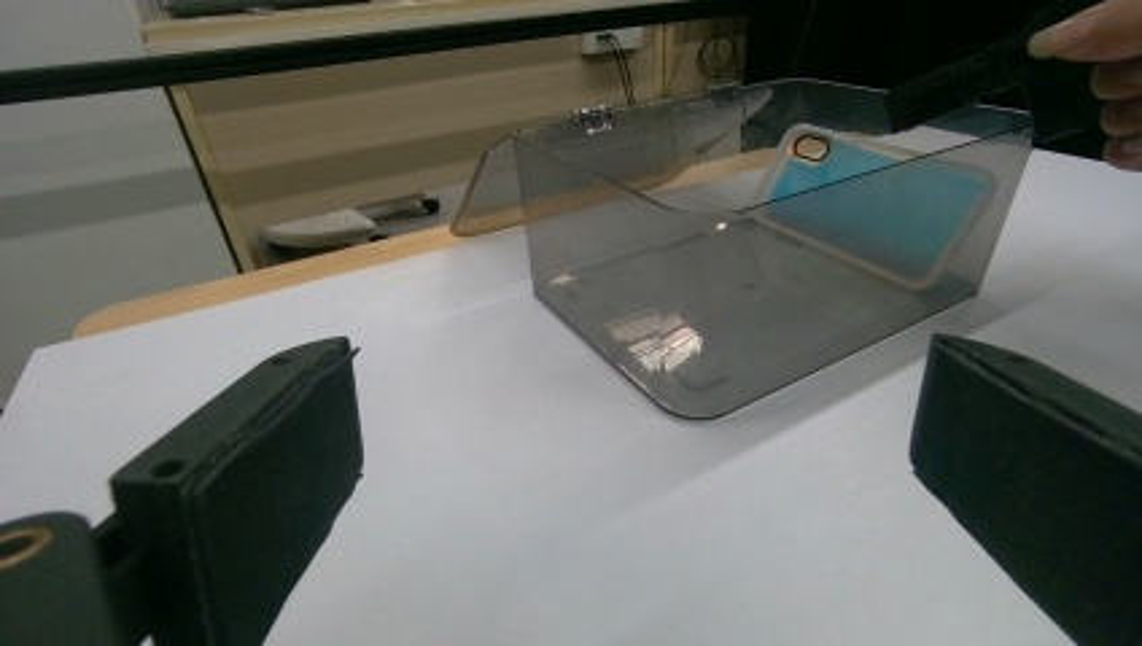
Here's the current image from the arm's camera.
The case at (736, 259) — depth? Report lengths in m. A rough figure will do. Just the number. 0.22
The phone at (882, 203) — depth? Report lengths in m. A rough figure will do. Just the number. 0.24
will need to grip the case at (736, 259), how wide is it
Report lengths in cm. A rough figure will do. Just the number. 25
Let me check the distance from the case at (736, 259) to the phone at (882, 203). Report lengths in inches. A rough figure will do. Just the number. 3
